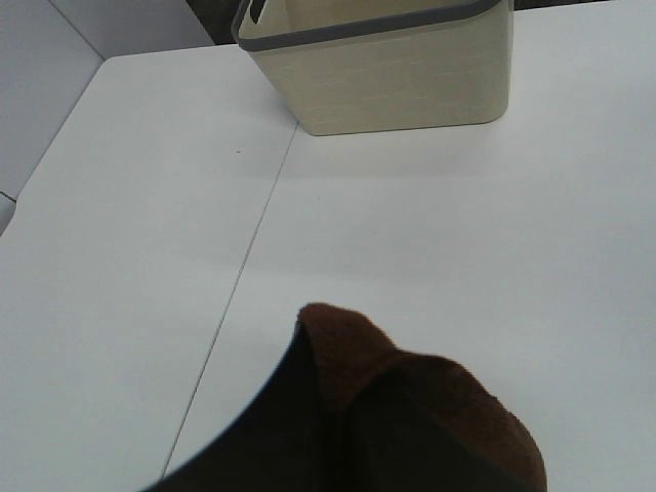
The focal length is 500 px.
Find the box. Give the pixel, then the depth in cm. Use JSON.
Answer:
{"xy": [390, 73], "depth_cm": 65.6}

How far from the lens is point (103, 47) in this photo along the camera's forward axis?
1196 mm

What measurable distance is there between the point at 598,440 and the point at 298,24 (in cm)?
71.7

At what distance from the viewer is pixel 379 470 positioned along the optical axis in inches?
2.46

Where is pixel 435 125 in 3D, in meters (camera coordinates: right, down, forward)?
(0.158, -0.141, 0.731)

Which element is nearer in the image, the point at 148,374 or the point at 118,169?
the point at 148,374

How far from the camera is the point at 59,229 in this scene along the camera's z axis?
0.943 m

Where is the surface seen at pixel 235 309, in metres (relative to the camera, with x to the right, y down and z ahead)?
(-0.126, 0.119, 0.707)

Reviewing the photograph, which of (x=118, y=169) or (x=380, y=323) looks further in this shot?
(x=118, y=169)

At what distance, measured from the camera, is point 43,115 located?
1.073 meters

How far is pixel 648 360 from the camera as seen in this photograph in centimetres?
49.5

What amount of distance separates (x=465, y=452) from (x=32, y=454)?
82.6 centimetres

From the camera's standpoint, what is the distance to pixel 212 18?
2.556 meters

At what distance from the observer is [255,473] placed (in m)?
0.062

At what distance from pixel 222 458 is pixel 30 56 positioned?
46.56 inches

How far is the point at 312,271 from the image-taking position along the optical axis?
692 mm

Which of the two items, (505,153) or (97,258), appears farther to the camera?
(97,258)

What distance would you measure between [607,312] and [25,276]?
912 mm

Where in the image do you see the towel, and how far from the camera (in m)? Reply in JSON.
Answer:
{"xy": [410, 420], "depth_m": 0.076}
